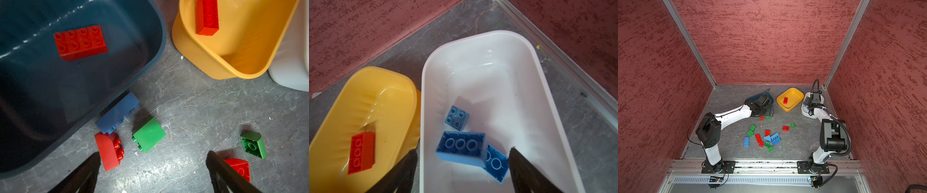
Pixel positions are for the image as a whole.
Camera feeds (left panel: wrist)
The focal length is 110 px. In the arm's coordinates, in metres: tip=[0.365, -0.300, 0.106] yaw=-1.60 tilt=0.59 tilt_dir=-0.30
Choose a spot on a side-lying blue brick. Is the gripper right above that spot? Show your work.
Side-lying blue brick: at (117, 113)
Spot straight below the gripper: (144, 138)
Gap right in the picture ≈ -0.038 m
Gap up in the picture ≈ 0.034 m
Picture right, in the arm's axes = (cos(yaw), sin(yaw)) = (cos(-1.60), sin(-1.60)) = (-0.029, -1.000)
Picture up, in the arm's axes = (-sin(yaw), cos(yaw)) = (1.000, -0.029)
Move = gap right * picture right + gap up * picture up = -0.038 * (-0.029, -1.000) + 0.034 * (1.000, -0.029) = (0.035, 0.037) m
New position = tip + move = (0.365, -0.300) + (0.035, 0.037) = (0.400, -0.263) m
Distance to move = sqrt(0.035^2 + 0.037^2) = 0.051 m
Lined up (within 0.02 m)? 0.051 >= 0.02, so no
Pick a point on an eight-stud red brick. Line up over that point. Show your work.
Eight-stud red brick: at (80, 42)
Spot straight below the gripper: (144, 138)
Gap right in the picture ≈ -0.093 m
Gap up in the picture ≈ 0.129 m
Picture right, in the arm's axes = (cos(yaw), sin(yaw)) = (cos(-1.60), sin(-1.60)) = (-0.029, -1.000)
Picture up, in the arm's axes = (-sin(yaw), cos(yaw)) = (1.000, -0.029)
Move = gap right * picture right + gap up * picture up = -0.093 * (-0.029, -1.000) + 0.129 * (1.000, -0.029) = (0.132, 0.089) m
New position = tip + move = (0.365, -0.300) + (0.132, 0.089) = (0.497, -0.211) m
Distance to move = sqrt(0.132^2 + 0.089^2) = 0.159 m
Lined up already (within 0.02 m)? 0.159 >= 0.02, so no
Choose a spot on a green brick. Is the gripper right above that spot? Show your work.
Green brick: at (149, 134)
Spot straight below the gripper: (144, 138)
Gap right in the picture ≈ 0.007 m
Gap up in the picture ≈ 0.005 m
Picture right, in the arm's axes = (cos(yaw), sin(yaw)) = (cos(-1.60), sin(-1.60)) = (-0.029, -1.000)
Picture up, in the arm's axes = (-sin(yaw), cos(yaw)) = (1.000, -0.029)
Move = gap right * picture right + gap up * picture up = 0.007 * (-0.029, -1.000) + 0.005 * (1.000, -0.029) = (0.005, -0.007) m
New position = tip + move = (0.365, -0.300) + (0.005, -0.007) = (0.370, -0.307) m
Distance to move = sqrt(0.005^2 + (-0.007)^2) = 0.009 m
Lined up (within 0.02 m)? 0.009 < 0.02, so yes
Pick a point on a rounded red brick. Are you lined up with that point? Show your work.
Rounded red brick: at (108, 150)
Spot straight below the gripper: (144, 138)
Gap right in the picture ≈ -0.048 m
Gap up in the picture ≈ -0.012 m
Picture right, in the arm's axes = (cos(yaw), sin(yaw)) = (cos(-1.60), sin(-1.60)) = (-0.029, -1.000)
Picture up, in the arm's axes = (-sin(yaw), cos(yaw)) = (1.000, -0.029)
Move = gap right * picture right + gap up * picture up = -0.048 * (-0.029, -1.000) + (-0.012) * (1.000, -0.029) = (-0.011, 0.048) m
New position = tip + move = (0.365, -0.300) + (-0.011, 0.048) = (0.354, -0.252) m
Distance to move = sqrt((-0.011)^2 + 0.048^2) = 0.049 m
Lined up (within 0.02 m)? 0.049 >= 0.02, so no
